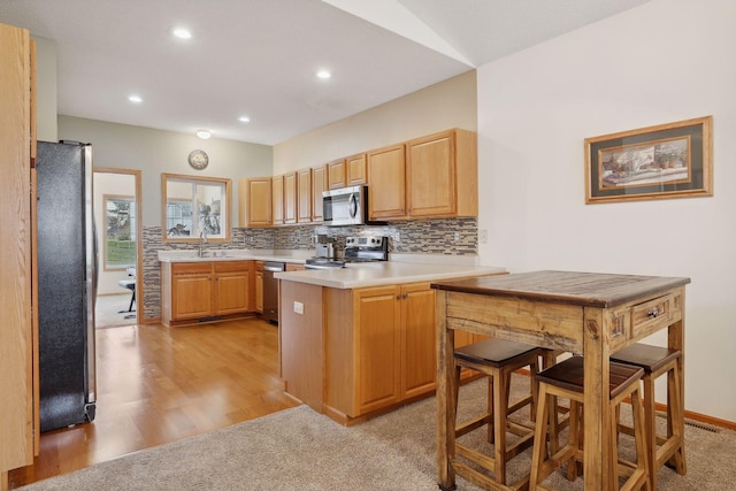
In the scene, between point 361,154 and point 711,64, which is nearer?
point 711,64

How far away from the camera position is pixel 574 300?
1375mm

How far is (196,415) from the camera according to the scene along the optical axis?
8.64 ft

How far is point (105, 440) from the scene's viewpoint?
2.31m

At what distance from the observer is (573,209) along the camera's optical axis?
303 centimetres

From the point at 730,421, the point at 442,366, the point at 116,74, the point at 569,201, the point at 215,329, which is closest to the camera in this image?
the point at 442,366

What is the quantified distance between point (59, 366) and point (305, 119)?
3732mm

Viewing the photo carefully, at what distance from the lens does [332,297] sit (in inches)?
101

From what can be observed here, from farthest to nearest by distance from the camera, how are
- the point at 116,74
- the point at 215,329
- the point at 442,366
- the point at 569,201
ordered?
the point at 215,329 > the point at 116,74 > the point at 569,201 > the point at 442,366

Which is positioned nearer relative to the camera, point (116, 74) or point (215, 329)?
point (116, 74)

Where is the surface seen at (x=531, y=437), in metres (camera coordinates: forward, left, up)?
(1.98, -0.79, -0.93)

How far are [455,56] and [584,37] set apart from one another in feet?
3.18

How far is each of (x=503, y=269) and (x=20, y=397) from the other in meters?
3.13

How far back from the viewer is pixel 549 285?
168 centimetres

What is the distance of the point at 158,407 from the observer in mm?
2762

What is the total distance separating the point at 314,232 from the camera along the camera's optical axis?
572 cm

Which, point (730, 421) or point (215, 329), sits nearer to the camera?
point (730, 421)

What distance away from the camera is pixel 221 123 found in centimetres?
539

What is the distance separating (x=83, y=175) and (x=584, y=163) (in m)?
3.33

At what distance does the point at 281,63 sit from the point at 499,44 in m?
1.83

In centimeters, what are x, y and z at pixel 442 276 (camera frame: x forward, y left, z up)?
(291, -53, -22)

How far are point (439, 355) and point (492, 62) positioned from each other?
276 cm

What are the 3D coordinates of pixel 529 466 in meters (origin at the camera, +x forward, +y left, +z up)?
(2.00, -0.79, -1.08)
